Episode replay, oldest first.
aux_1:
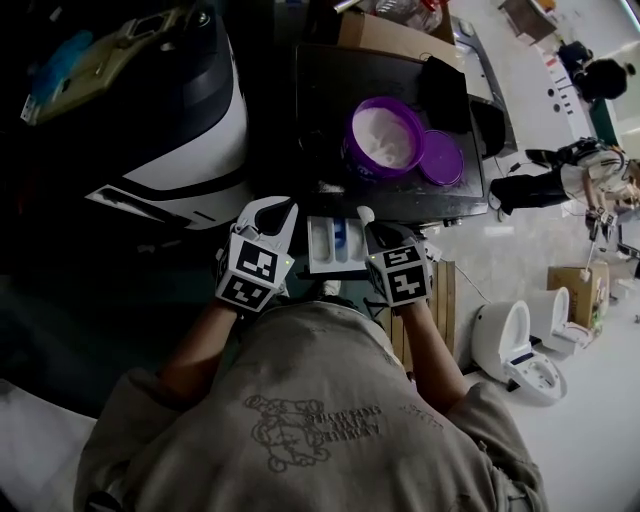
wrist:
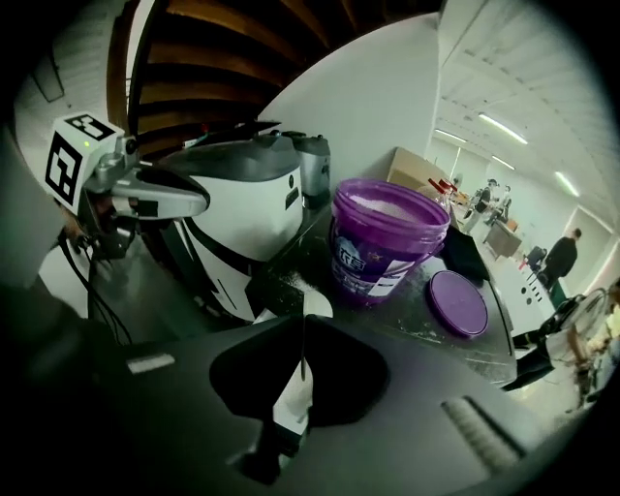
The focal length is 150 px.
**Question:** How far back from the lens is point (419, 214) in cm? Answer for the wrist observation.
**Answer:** ~20.9 centimetres

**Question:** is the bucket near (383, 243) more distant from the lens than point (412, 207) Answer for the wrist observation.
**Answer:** no

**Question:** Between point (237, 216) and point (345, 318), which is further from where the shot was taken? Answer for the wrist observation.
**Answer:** point (237, 216)

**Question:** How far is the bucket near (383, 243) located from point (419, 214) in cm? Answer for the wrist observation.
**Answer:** ~13.7 centimetres

